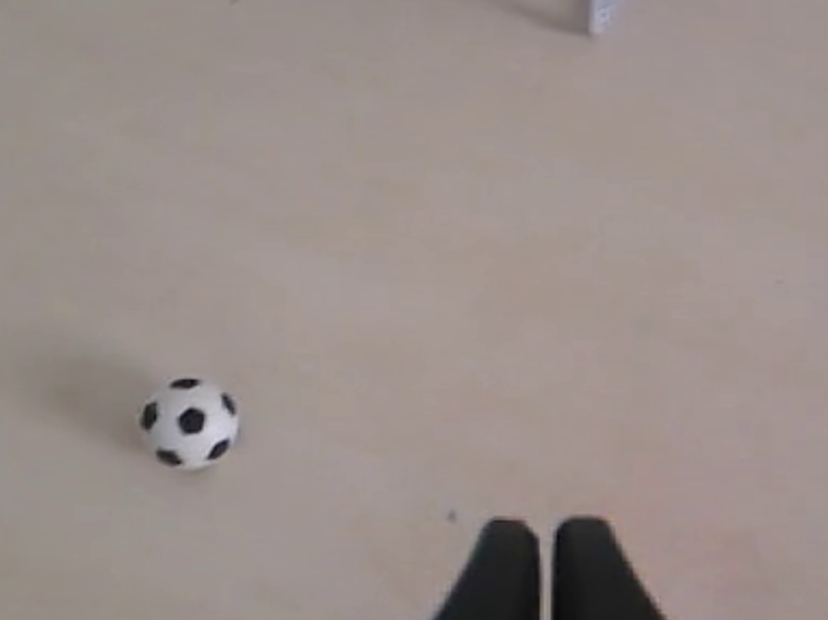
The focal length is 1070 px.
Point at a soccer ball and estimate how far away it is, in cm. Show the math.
Pixel: (189, 423)
Edges: (166, 385), (216, 461)
Size in pixels = sqrt((216 - 166)^2 + (461 - 385)^2) = 91 px
True size ≈ 3.4 cm
Depth = focal length * true size / size in pixels = 1070 * 3.4 / 91 = 40.0 cm
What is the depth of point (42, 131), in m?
0.509
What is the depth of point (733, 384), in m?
0.454
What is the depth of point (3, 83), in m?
0.523
